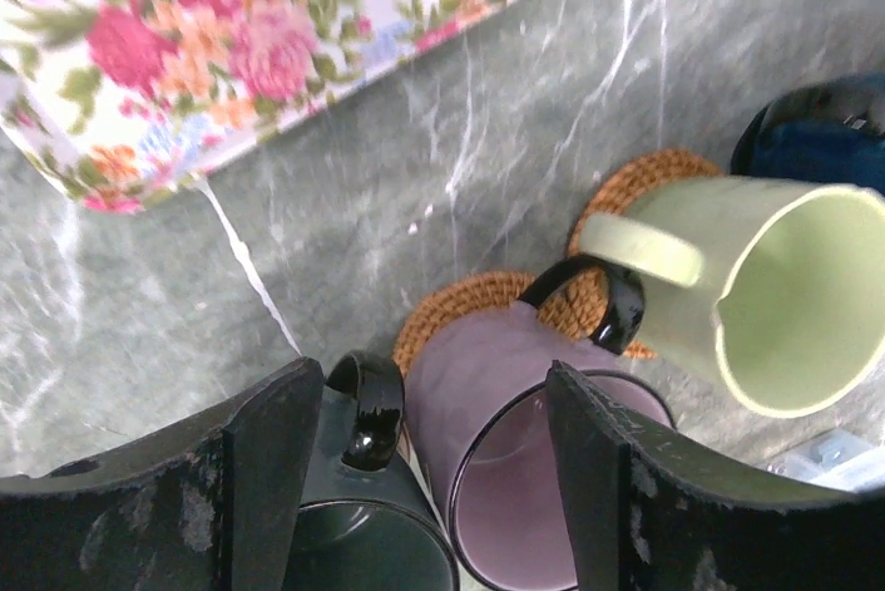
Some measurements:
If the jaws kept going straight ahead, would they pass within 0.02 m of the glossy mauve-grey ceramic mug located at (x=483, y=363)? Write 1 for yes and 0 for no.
0

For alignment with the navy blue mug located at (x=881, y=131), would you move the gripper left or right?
Right

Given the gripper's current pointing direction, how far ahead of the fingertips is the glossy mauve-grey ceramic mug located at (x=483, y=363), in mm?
Approximately 27 mm

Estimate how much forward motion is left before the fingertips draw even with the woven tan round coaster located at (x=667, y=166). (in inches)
Approximately 5.5 in

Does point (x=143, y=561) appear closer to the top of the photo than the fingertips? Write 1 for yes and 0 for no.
0

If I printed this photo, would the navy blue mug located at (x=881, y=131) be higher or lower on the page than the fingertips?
Higher

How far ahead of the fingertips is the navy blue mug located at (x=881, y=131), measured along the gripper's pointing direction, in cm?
Approximately 10.0 cm

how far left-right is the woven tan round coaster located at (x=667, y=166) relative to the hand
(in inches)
Right 4.3 in

